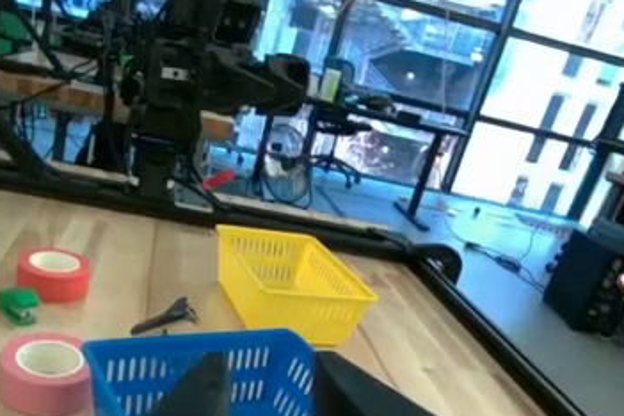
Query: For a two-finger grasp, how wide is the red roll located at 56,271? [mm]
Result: 60 mm
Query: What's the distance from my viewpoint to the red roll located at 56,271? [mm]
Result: 491 mm
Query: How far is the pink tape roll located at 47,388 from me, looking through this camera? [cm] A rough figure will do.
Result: 35 cm
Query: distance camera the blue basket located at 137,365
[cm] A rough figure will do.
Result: 36 cm
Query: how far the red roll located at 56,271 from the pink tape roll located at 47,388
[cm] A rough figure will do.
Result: 16 cm
